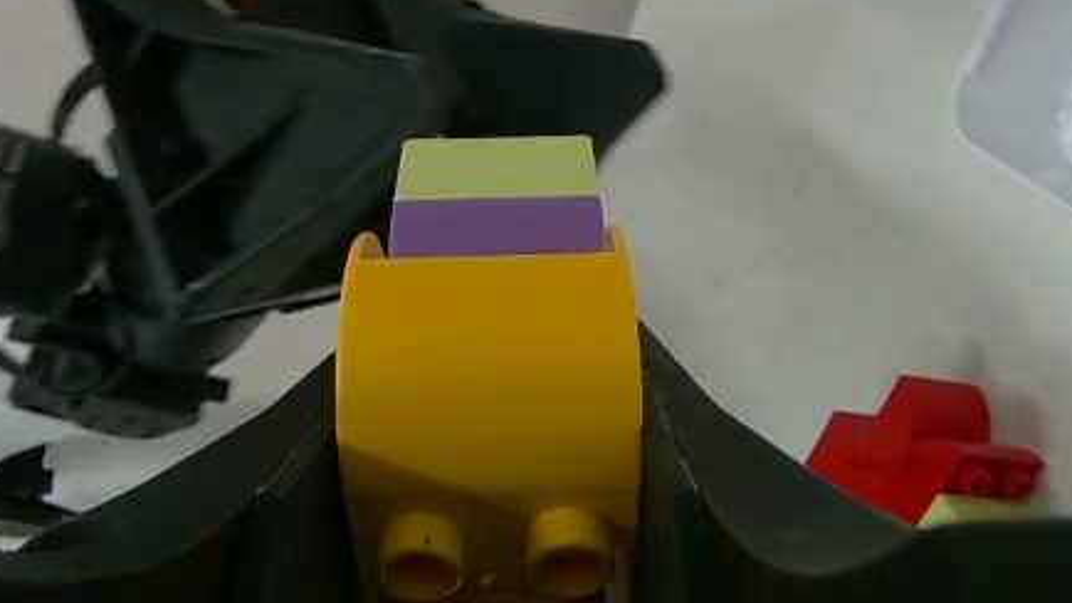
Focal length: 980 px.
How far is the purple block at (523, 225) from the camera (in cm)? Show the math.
Physical size ≈ 2.5 cm
Endpoints: (390, 229), (600, 224)
Apparent size = √((600 − 390)² + (229 − 224)²) = 210 px
Depth = focal length × physical size ÷ apparent size = 980 × 2.5 ÷ 210 = 11.7 cm
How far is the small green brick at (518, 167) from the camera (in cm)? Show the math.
Physical size ≈ 2.6 cm
Endpoints: (400, 170), (593, 166)
Apparent size = √((593 − 400)² + (170 − 166)²) = 193 px
Depth = focal length × physical size ÷ apparent size = 980 × 2.6 ÷ 193 = 13.2 cm
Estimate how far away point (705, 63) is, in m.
0.574
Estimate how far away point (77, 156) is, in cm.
30.0
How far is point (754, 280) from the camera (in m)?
0.478
